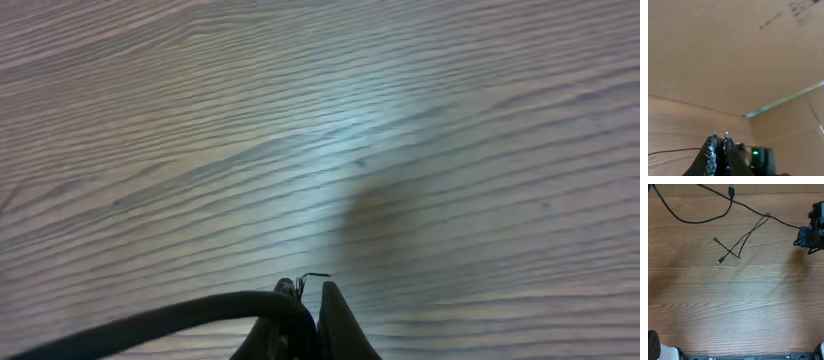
From the lens, the spot at pixel [769, 54] is about 0.65 m away.
As the crow flies, the spot at pixel [789, 61] to the cardboard wall at [687, 49] is 0.44 m.
Relative to the camera, the spot at pixel [789, 61] sits at a depth of 0.71 m.
Between the cardboard wall at [687, 49] and the spot at pixel [793, 135], the one lying at greater depth is the spot at pixel [793, 135].
For the spot at pixel [787, 36] versus the spot at pixel [670, 120], closer to the camera is the spot at pixel [787, 36].
Out of the spot at pixel [776, 26] and the spot at pixel [662, 27], closest to the camera is the spot at pixel [662, 27].
distance from the spot at pixel [776, 26] to the spot at pixel [787, 36] is roughly 0.08 m
The vector from the spot at pixel [769, 54] to the spot at pixel [793, 135] has a length of 0.63 m.
